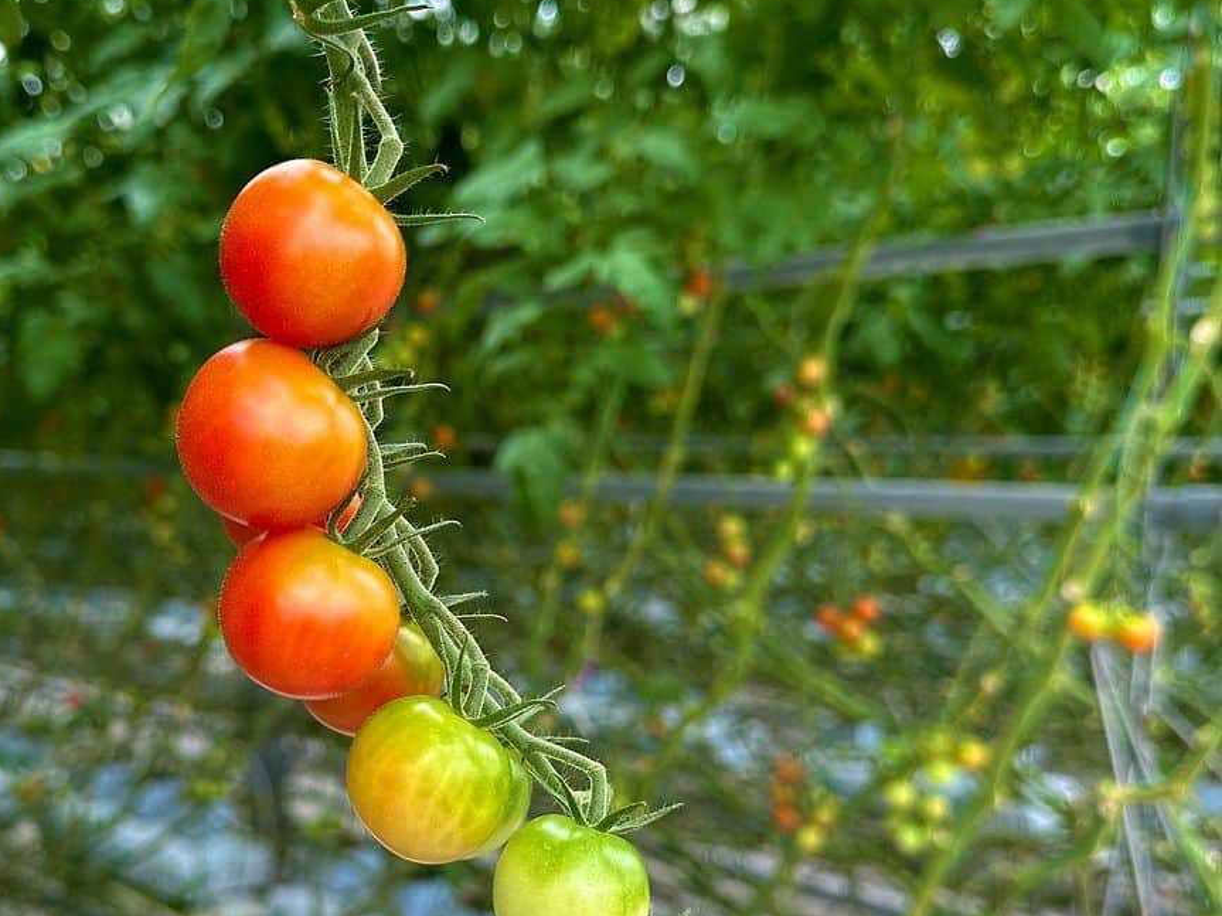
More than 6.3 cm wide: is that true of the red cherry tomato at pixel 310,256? No.
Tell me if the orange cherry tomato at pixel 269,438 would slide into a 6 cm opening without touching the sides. Yes.
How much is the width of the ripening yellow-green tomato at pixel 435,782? 3.0 cm.
